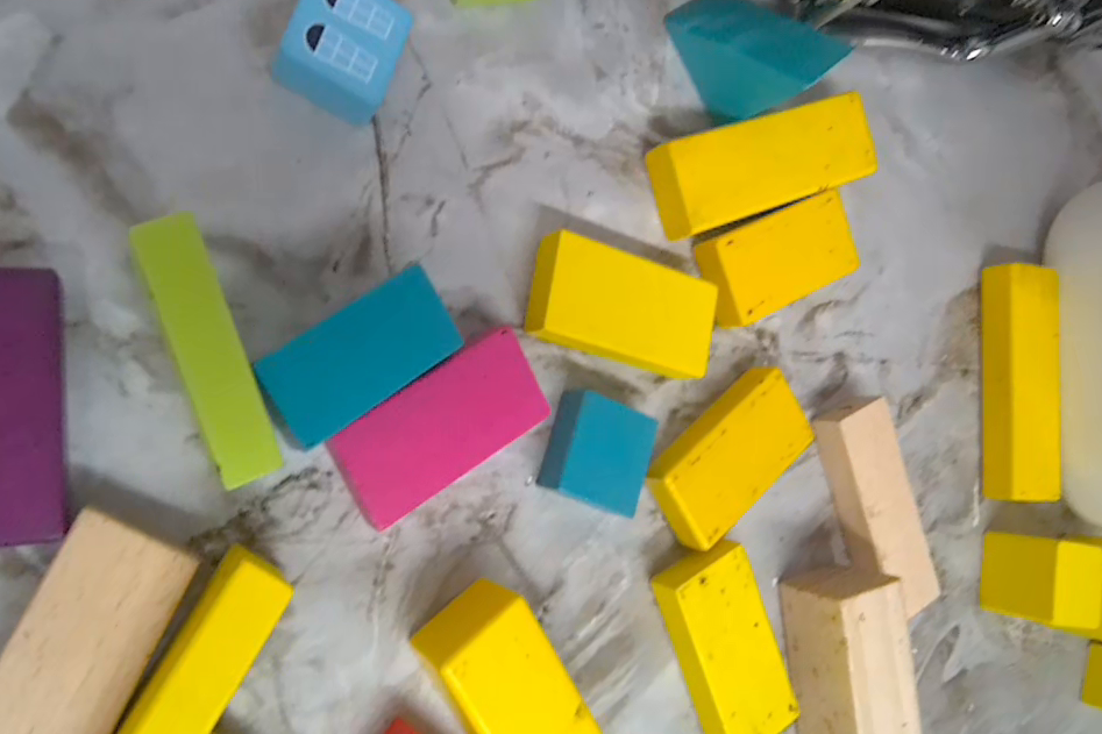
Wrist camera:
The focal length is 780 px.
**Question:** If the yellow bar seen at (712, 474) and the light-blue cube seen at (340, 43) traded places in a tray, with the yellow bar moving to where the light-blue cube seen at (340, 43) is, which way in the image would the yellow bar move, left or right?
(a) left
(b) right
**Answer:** (a)

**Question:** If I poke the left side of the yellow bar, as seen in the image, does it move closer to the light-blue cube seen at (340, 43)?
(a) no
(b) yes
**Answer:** (a)

